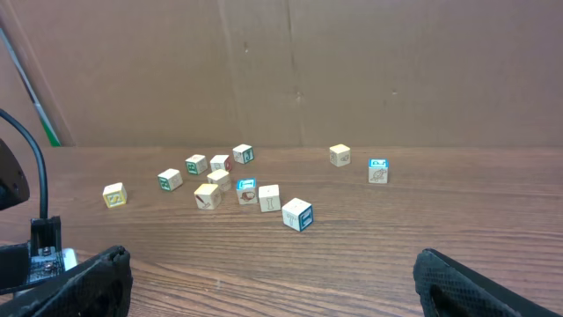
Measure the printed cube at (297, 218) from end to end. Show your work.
Real size: about 4.4 cm
Endpoints: (297, 198), (297, 230)
Size in the image = 230 - 198 = 32 px
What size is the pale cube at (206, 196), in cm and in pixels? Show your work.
Real size: about 4.1 cm
Endpoints: (195, 196), (221, 196)
Size in the image = 221 - 195 = 26 px
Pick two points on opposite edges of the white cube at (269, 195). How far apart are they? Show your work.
Real size: about 3.8 cm
Endpoints: (268, 186), (271, 210)
Size in the image = sqrt((271 - 268)^2 + (210 - 186)^2) = 24 px
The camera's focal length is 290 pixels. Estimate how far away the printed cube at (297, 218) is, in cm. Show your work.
Depth = focal length * real size / size in the image = 290 * 4.4 / 32 = 39.9 cm
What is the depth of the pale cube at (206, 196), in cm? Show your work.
Depth = focal length * real size / size in the image = 290 * 4.1 / 26 = 45.7 cm
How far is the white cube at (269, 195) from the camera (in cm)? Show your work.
Depth = focal length * real size / size in the image = 290 * 3.8 / 24 = 45.9 cm
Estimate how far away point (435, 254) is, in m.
0.09
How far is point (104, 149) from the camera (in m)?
0.82
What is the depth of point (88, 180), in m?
0.64
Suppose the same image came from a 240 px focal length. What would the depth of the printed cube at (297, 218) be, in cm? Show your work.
Depth = focal length * real size / size in the image = 240 * 4.4 / 32 = 33.0 cm
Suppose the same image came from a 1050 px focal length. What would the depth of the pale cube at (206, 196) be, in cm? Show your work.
Depth = focal length * real size / size in the image = 1050 * 4.1 / 26 = 165.6 cm
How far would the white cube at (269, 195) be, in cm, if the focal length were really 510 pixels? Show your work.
Depth = focal length * real size / size in the image = 510 * 3.8 / 24 = 80.8 cm
